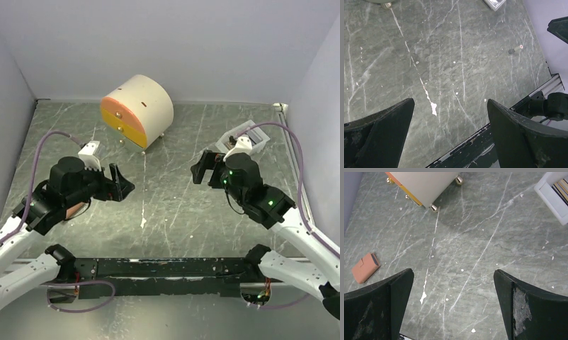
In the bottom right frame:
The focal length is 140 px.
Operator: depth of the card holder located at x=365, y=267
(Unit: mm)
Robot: 515 millimetres.
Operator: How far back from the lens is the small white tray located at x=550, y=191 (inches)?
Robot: 12.5 inches.
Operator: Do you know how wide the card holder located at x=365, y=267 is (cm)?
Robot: 11.4 centimetres.
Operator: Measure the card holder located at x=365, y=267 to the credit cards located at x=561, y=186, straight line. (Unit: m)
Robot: 0.670 metres.
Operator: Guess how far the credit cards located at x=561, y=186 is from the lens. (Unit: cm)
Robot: 33.6 centimetres.
